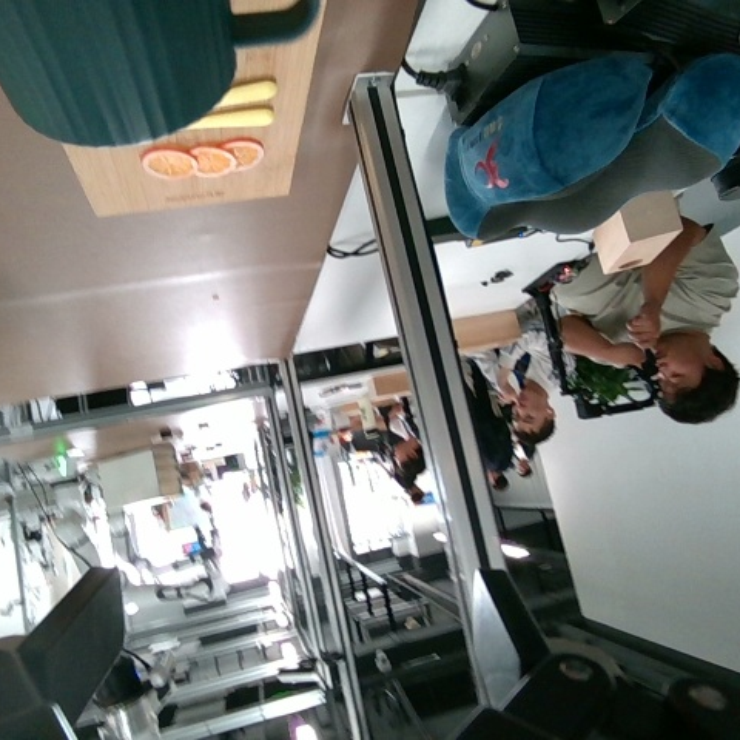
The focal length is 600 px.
cup pixel ... (102, 62)
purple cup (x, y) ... Purple cup not visible.
